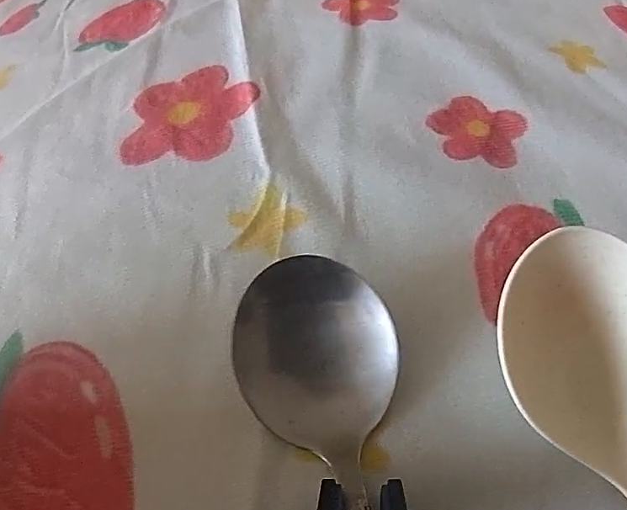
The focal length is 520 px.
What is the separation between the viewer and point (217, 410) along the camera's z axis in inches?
5.32

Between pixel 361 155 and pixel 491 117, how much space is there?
52mm

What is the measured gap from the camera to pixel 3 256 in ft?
0.57

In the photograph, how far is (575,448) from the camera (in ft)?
0.35

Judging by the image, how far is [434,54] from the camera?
202 mm

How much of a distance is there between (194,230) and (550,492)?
0.13 meters

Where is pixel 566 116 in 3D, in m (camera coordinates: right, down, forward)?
(0.095, -0.058, 0.180)

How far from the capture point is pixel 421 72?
0.644 feet

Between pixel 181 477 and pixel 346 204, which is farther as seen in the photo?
pixel 346 204

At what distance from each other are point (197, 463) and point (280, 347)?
39mm

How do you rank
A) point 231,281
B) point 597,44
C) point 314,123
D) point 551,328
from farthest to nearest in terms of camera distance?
point 597,44 → point 314,123 → point 231,281 → point 551,328

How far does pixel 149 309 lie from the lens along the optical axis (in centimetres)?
15.4

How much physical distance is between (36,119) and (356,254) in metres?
0.17

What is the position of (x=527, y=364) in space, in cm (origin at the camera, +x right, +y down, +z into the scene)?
(5.0, 2.4, 11.2)

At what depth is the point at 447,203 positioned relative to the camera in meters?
0.16

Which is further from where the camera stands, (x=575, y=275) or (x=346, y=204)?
(x=346, y=204)

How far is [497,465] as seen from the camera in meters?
0.12

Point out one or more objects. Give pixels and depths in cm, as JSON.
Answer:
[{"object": "cream plastic spoon", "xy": [591, 335], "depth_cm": 11.7}, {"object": "large steel spoon", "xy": [317, 352], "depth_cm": 13.0}]
